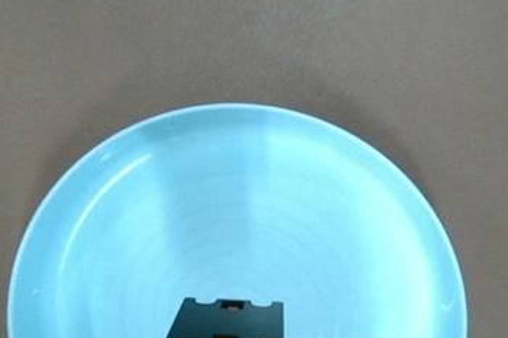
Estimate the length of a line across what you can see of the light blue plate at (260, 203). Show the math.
True size ≈ 17.8 cm
Opposite edges: (14, 269), (462, 283)
Apparent size = sqrt((462 - 14)^2 + (283 - 269)^2) = 448 px
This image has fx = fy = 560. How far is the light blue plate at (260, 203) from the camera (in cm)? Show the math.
Depth = focal length * true size / apparent size = 560 * 17.8 / 448 = 22.2 cm
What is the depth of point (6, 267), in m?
0.243
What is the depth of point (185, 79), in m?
0.229
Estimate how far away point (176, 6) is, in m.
0.224
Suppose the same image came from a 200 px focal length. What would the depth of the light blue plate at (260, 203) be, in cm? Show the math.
Depth = focal length * true size / apparent size = 200 * 17.8 / 448 = 7.9 cm
